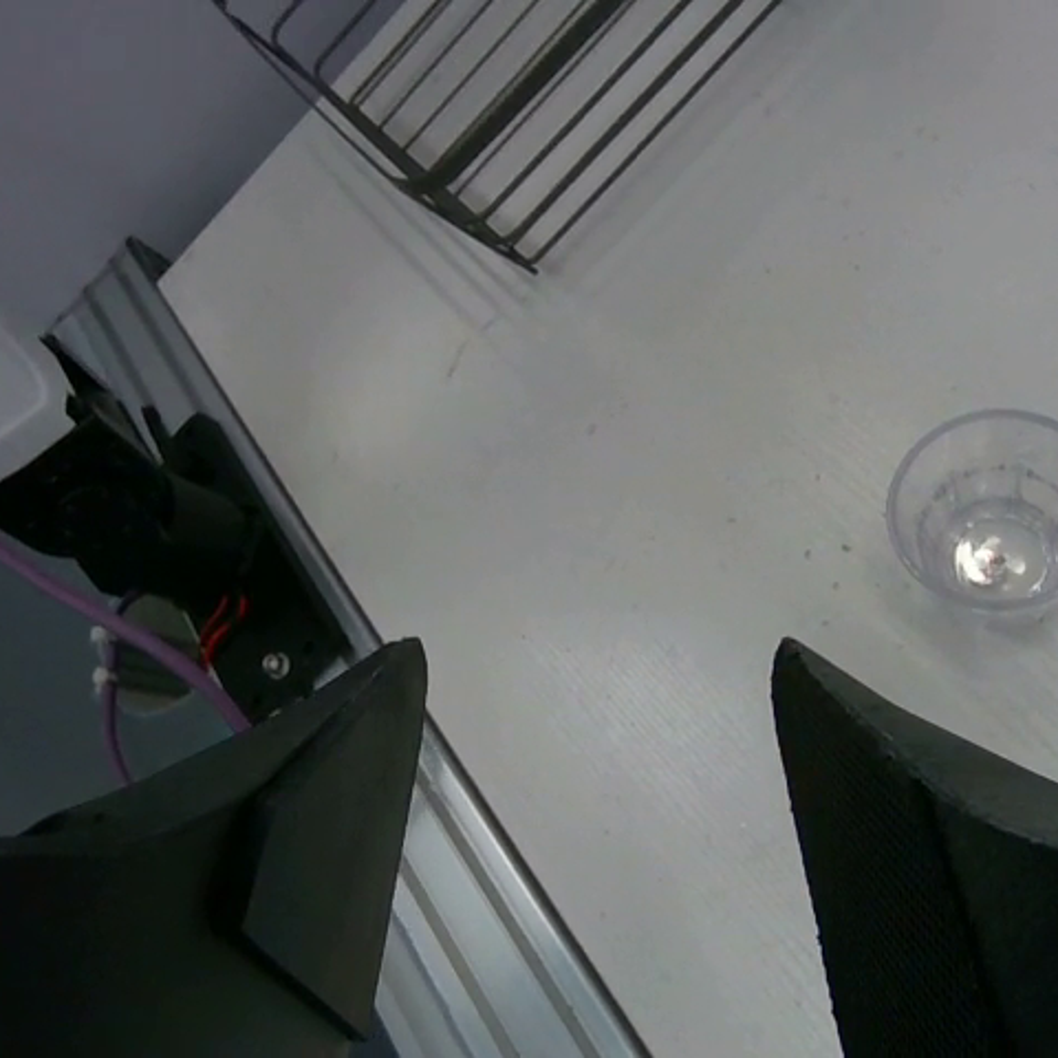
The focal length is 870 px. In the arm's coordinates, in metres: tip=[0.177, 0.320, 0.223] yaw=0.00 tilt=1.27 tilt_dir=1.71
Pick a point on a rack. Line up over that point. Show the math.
Rack: at (503, 111)
Spot straight below the gripper: (833, 767)
Gap right in the picture: about -0.082 m
Gap up in the picture: about 0.246 m
Picture right, in the arm's axes = (cos(yaw), sin(yaw)) = (cos(0.00), sin(0.00)) = (1.000, 0.000)
Picture up, in the arm's axes = (-sin(yaw), cos(yaw)) = (0.000, 1.000)
Move = gap right * picture right + gap up * picture up = -0.082 * (1.000, 0.000) + 0.246 * (0.000, 1.000) = (-0.082, 0.246) m
New position = tip + move = (0.177, 0.320) + (-0.082, 0.246) = (0.095, 0.566) m
Distance to move = sqrt((-0.082)^2 + 0.246^2) = 0.259 m
Lined up before the move (within 0.02 m)? 0.259 >= 0.02, so no
